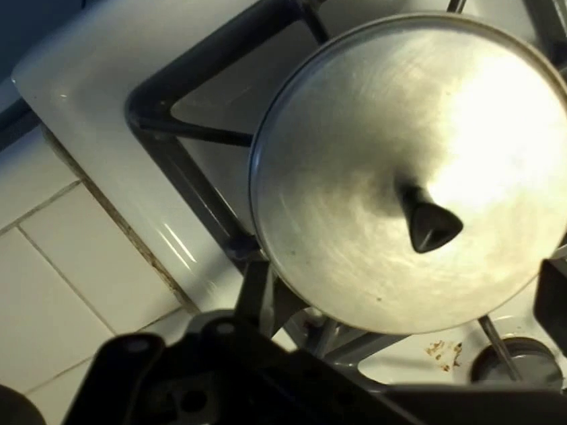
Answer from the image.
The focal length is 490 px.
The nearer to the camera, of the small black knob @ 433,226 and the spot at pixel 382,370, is the small black knob @ 433,226.
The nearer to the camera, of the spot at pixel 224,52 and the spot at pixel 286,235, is the spot at pixel 286,235.
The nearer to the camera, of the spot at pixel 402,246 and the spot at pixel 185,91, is the spot at pixel 402,246.
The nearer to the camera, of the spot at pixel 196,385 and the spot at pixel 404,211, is the spot at pixel 196,385.
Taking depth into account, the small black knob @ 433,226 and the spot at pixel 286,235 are 0.07 meters apart.
